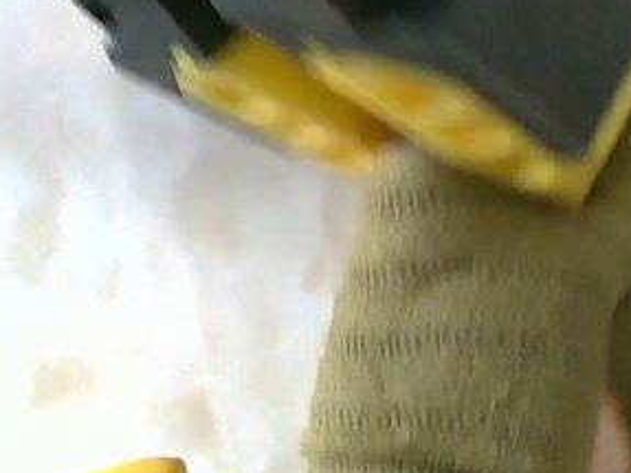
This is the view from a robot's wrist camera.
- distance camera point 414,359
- 5.0 in
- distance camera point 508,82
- 3.8 in
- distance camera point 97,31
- 8.3 in
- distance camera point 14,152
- 8.0 in
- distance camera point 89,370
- 7.0 in
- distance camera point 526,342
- 4.8 in
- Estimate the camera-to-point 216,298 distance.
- 7.0 in
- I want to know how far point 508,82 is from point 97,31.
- 5.4 in
